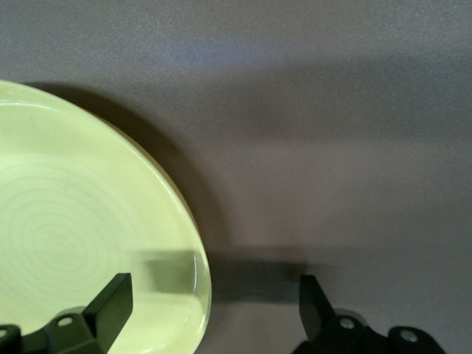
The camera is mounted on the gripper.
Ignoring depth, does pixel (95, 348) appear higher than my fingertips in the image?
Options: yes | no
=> no
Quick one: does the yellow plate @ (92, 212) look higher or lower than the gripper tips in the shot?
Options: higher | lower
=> higher
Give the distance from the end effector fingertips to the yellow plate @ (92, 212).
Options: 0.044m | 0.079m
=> 0.079m
